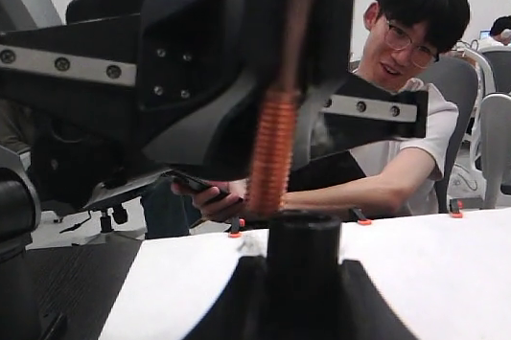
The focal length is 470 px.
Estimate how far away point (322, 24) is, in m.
0.10
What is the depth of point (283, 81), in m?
0.10
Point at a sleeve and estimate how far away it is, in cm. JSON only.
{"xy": [294, 287], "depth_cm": 10.3}
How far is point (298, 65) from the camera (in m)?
0.10
